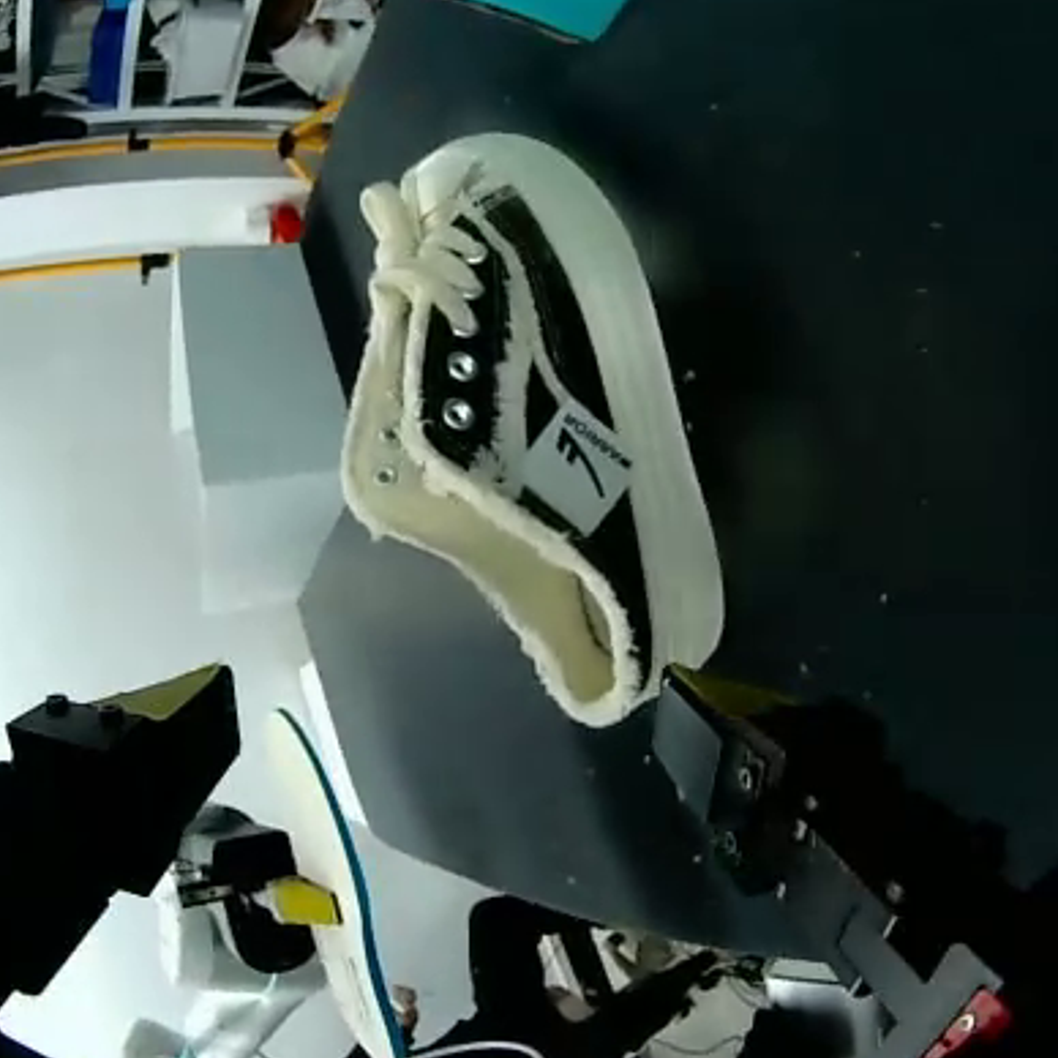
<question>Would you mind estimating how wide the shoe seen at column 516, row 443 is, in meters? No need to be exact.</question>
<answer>0.14 meters</answer>
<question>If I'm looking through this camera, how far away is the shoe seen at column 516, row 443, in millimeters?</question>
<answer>183 millimeters</answer>
